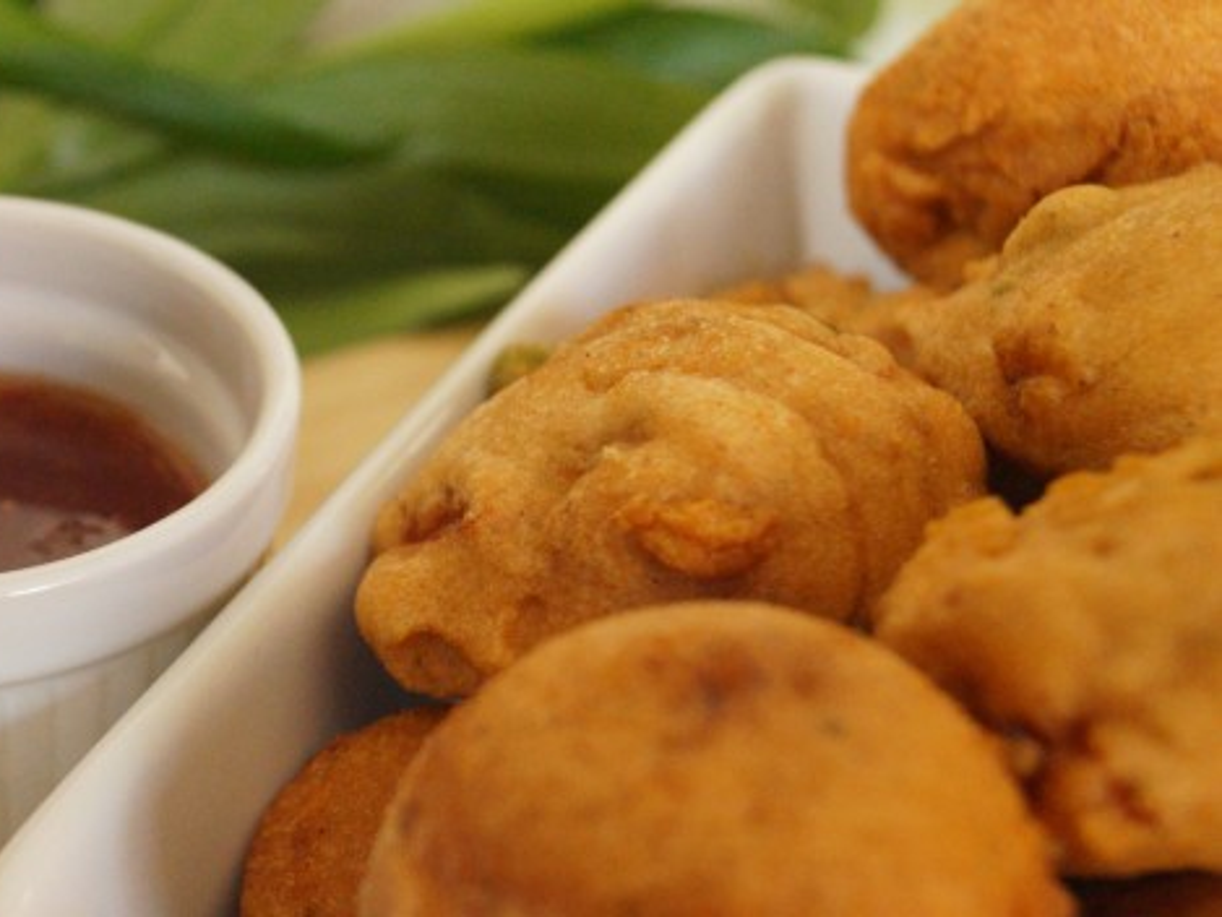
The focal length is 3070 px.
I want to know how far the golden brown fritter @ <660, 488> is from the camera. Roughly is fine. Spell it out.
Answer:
twenty-five centimetres
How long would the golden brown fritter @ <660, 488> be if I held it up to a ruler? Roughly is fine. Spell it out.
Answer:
five centimetres
